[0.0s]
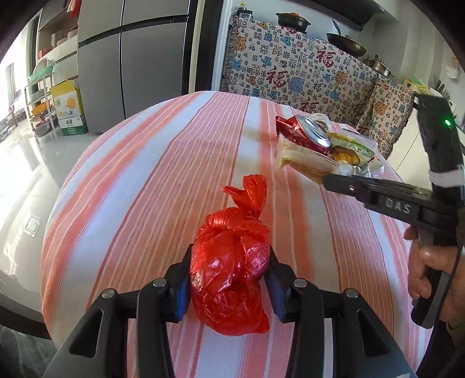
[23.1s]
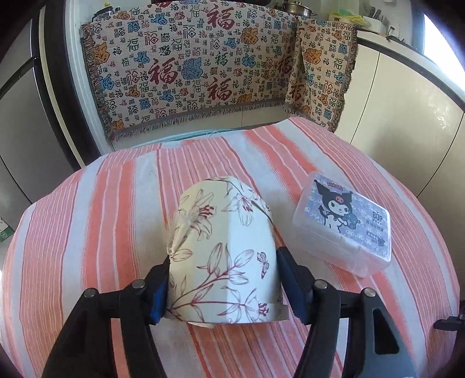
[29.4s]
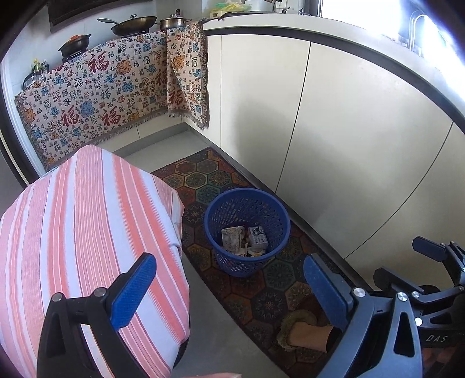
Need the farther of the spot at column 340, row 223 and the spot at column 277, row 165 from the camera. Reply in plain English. Of the spot at column 340, row 223 and the spot at column 277, row 165, the one sitting further away is the spot at column 277, row 165.
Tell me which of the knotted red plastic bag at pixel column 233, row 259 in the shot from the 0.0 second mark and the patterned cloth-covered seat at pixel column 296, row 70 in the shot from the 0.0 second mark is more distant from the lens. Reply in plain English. Between the knotted red plastic bag at pixel column 233, row 259 in the shot from the 0.0 second mark and the patterned cloth-covered seat at pixel column 296, row 70 in the shot from the 0.0 second mark, the object deeper in the scene is the patterned cloth-covered seat.
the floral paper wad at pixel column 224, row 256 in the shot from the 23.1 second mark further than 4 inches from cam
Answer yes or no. no
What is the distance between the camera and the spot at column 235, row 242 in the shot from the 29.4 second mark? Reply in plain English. The spot at column 235, row 242 in the shot from the 29.4 second mark appears at a camera distance of 25.4 inches.
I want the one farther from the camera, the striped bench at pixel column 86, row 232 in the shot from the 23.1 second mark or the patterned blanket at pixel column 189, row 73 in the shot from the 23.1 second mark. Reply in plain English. Seen from the camera, of the striped bench at pixel column 86, row 232 in the shot from the 23.1 second mark and the patterned blanket at pixel column 189, row 73 in the shot from the 23.1 second mark the further one is the patterned blanket.
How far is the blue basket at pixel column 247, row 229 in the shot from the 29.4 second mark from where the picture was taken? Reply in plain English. In camera coordinates, the blue basket at pixel column 247, row 229 in the shot from the 29.4 second mark has a depth of 28.3 inches.
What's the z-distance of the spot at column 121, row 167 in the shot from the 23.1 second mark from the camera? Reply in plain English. The spot at column 121, row 167 in the shot from the 23.1 second mark lies at roughly 6.8 inches from the camera.
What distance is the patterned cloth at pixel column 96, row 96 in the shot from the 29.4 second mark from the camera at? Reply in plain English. The patterned cloth at pixel column 96, row 96 in the shot from the 29.4 second mark appears at a camera distance of 25.3 inches.
